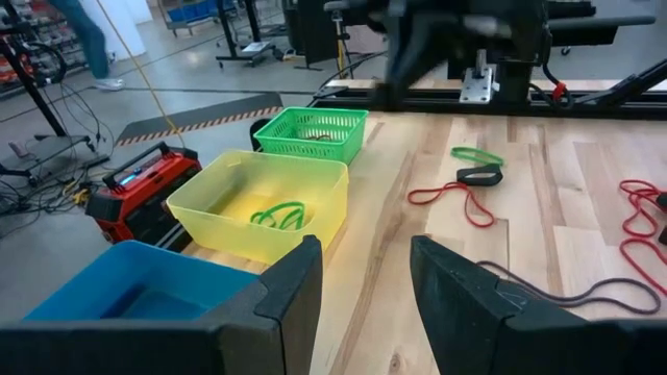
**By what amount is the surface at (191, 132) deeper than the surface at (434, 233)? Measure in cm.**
246.6 cm more distance.

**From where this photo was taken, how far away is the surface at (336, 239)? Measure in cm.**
The camera is 39.2 cm from the surface at (336, 239).

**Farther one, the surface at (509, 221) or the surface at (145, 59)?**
The surface at (145, 59) is deeper.

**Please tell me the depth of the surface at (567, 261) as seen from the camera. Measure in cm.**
The camera is 32.3 cm from the surface at (567, 261).

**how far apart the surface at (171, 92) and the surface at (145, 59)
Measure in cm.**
My estimate is 185.3 cm.

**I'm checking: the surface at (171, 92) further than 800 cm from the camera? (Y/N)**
N

